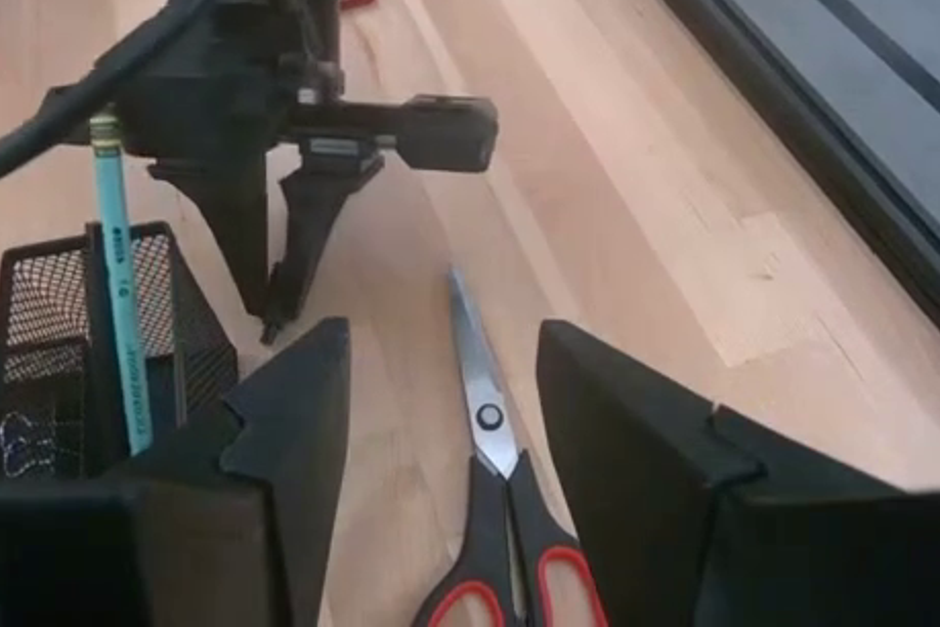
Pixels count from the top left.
From the camera's perspective on the wrist, up or down to point at the scissors at [486, 443]? down
Is the scissors at [486, 443] rightward of where the gripper currently is? yes
How far away does the scissors at [486, 443] sit from the point where this was shot? 26.8 cm
